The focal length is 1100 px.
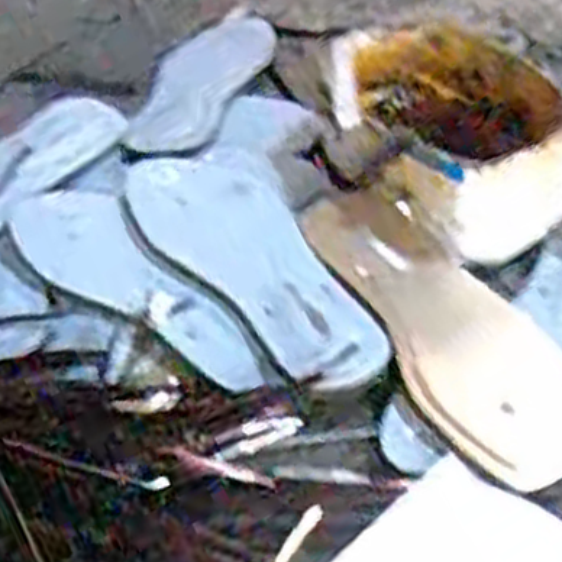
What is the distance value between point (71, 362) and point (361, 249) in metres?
0.214

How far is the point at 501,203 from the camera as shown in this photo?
745 millimetres

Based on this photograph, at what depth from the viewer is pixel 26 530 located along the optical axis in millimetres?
630

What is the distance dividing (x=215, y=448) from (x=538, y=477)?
0.192 m

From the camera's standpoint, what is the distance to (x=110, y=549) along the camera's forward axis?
63.5 cm

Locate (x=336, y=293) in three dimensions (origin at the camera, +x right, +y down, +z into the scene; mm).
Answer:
(36, 8, 718)

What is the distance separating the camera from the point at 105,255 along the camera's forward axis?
2.508 ft

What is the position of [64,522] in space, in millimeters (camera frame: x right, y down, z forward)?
(-126, 140, 643)

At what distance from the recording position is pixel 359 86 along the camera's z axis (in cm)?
82.1

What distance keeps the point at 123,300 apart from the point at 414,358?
0.649 feet

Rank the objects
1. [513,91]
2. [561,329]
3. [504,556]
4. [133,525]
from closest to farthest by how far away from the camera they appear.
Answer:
[504,556] → [133,525] → [561,329] → [513,91]

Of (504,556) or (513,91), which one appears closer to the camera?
(504,556)

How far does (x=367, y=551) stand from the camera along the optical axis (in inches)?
23.63

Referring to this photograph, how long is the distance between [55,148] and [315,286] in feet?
0.817

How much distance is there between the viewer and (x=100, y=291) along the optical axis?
74.1 cm

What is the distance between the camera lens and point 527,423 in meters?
0.653

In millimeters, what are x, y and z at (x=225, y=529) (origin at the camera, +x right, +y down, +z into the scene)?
(-33, 145, 647)

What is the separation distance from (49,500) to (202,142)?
331 mm

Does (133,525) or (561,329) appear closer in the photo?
(133,525)

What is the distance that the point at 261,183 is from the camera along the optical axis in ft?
2.647

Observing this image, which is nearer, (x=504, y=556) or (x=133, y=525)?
(x=504, y=556)

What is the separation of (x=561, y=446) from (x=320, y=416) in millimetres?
142

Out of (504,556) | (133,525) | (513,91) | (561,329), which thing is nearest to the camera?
(504,556)
